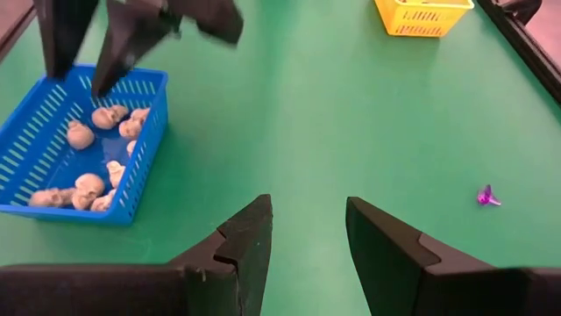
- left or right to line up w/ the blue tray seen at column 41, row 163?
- left
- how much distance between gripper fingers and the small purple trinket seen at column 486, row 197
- about 0.266 metres
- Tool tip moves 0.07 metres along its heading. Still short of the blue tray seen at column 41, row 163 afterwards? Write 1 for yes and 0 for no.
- 1
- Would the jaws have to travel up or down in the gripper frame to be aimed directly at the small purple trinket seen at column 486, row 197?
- down
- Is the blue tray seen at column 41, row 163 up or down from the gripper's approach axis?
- down
